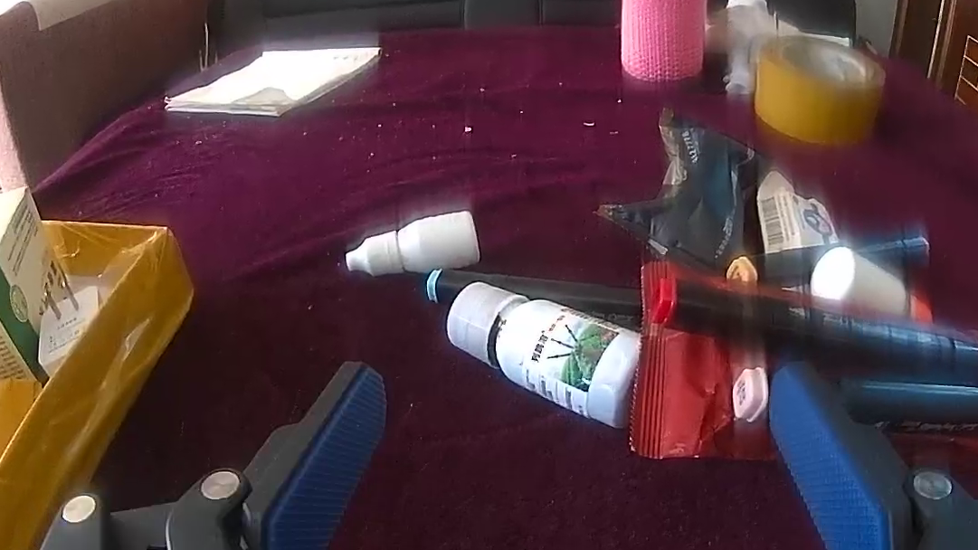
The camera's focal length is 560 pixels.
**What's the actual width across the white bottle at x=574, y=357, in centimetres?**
3.1 cm

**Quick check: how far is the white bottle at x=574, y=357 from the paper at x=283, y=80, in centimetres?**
47.0 cm

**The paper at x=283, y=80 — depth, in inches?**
19.5 in

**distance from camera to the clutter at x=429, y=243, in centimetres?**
25.2 cm

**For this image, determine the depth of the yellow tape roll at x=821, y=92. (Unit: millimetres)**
373 mm

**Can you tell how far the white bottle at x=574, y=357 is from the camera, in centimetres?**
18.0 cm

